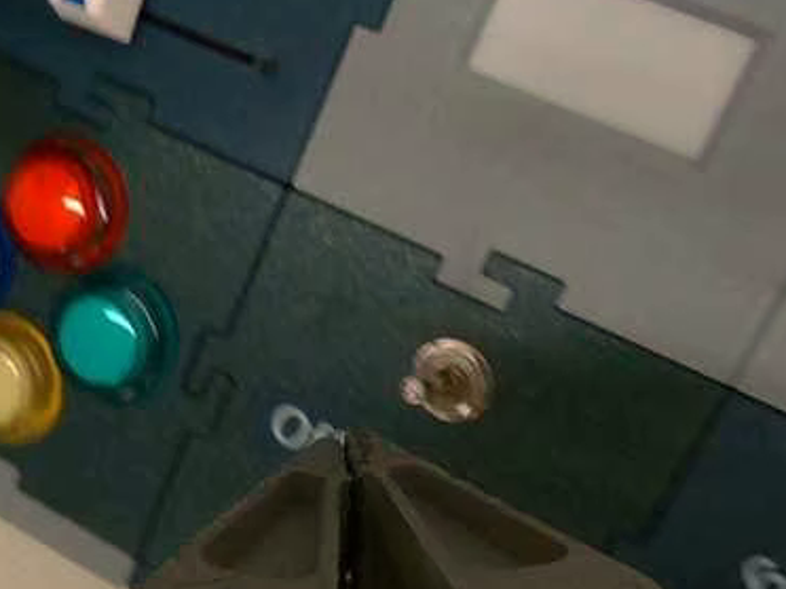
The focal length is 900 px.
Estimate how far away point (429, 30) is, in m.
0.189
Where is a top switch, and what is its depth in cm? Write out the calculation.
Location: (446, 378)
Edge pixels: (413, 362), (490, 400)
Size in pixels = sqrt((490 - 413)^2 + (400 - 362)^2) = 86 px
Real size ≈ 1.9 cm
Distance = focal length * real size / size in pixels = 900 * 1.9 / 86 = 19.9 cm
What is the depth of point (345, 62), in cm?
19.5
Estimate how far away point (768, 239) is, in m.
0.174
